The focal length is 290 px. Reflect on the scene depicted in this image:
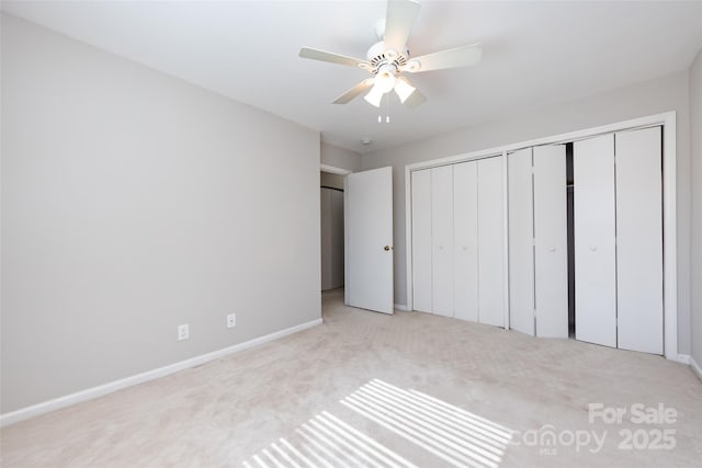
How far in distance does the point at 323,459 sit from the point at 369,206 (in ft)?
9.97

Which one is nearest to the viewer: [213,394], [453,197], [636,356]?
[213,394]

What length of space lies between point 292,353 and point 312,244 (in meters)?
1.25

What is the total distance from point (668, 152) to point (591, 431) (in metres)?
2.35

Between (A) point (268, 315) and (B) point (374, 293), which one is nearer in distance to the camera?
(A) point (268, 315)

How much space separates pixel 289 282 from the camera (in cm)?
317

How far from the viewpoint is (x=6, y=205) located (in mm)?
1643

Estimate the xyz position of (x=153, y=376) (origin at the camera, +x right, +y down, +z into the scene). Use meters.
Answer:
(-1.48, 1.07, 2.17)

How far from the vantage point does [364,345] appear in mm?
2793

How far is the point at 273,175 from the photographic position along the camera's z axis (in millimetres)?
3023

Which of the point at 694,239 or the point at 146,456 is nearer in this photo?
the point at 146,456

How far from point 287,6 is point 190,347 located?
8.36 feet

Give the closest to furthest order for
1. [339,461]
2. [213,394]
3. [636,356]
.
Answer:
[339,461], [213,394], [636,356]

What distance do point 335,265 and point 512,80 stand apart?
4.41m

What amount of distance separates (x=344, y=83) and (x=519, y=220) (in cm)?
232

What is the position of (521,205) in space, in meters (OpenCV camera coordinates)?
(1.86, -0.31, 3.15)

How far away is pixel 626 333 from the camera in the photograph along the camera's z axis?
2.62m

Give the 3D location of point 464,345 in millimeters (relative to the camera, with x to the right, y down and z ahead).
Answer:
(1091, 1075, 2783)

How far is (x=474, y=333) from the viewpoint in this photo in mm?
3111

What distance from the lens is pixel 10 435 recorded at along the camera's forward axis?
5.10 ft

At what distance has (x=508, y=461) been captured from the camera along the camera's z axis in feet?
4.46

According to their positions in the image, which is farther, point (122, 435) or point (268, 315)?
point (268, 315)

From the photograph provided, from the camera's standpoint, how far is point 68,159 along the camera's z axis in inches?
72.5
